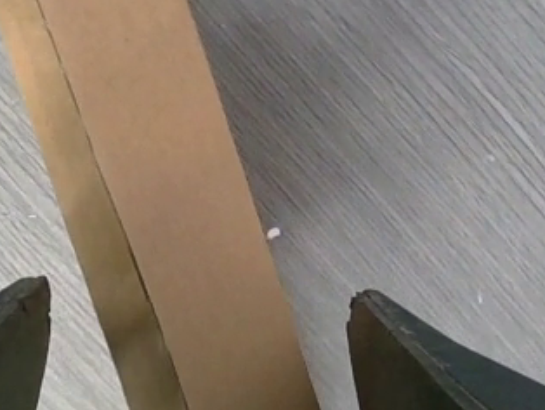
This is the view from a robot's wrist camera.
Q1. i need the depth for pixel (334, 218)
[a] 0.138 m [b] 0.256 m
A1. [b] 0.256 m

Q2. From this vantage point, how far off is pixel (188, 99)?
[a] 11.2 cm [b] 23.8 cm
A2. [a] 11.2 cm

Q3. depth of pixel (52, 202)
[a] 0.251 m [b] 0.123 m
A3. [a] 0.251 m

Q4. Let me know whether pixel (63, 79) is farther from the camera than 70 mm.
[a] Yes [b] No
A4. [a] Yes

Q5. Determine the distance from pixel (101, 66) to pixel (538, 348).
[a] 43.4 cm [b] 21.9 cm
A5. [b] 21.9 cm

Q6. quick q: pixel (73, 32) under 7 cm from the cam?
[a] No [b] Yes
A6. [a] No

